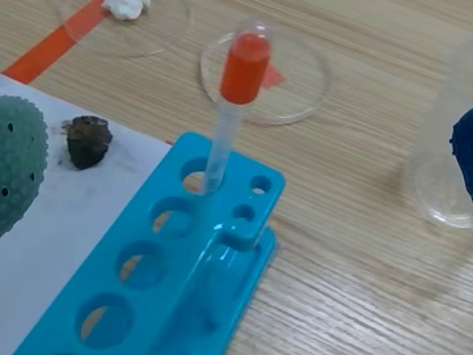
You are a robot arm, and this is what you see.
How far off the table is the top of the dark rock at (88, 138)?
Its top is 2.0 centimeters up.
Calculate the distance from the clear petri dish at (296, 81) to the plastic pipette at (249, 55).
approx 22.0 centimeters
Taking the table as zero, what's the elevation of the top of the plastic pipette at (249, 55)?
Its top is 15.8 centimeters up.
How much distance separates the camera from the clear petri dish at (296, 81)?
It's about 36.6 centimeters away.
